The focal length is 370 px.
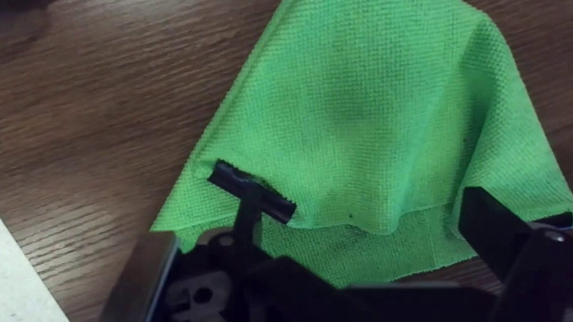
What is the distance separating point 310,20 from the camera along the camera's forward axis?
0.150m

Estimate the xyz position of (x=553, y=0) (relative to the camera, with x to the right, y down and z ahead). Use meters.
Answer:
(0.131, -0.079, 0.177)

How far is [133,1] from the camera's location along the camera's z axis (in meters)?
0.173

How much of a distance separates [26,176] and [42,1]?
8.7cm

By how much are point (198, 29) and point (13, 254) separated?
16.1cm

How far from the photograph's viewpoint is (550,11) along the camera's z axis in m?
0.178

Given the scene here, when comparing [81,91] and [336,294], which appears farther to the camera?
[81,91]

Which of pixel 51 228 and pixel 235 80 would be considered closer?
pixel 235 80

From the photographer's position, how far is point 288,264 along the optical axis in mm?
94

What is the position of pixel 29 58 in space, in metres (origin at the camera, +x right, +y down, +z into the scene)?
(-0.120, -0.048, 0.179)

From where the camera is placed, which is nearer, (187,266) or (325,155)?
(187,266)

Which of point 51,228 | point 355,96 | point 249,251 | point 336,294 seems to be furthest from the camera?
point 51,228

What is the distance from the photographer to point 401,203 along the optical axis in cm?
17.6

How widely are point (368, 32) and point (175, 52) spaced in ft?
0.302

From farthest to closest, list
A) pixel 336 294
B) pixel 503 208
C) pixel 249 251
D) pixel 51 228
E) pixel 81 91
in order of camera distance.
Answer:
pixel 51 228
pixel 81 91
pixel 503 208
pixel 249 251
pixel 336 294

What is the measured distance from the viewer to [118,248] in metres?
0.210

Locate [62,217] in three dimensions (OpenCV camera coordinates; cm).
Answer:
(-12.1, 3.0, 20.4)

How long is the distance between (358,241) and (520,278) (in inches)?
4.46

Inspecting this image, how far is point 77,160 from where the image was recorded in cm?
19.5

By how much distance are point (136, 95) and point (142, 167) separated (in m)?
0.038

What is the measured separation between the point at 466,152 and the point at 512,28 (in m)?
0.066

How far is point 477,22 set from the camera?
0.153 meters

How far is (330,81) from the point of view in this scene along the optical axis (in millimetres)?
160
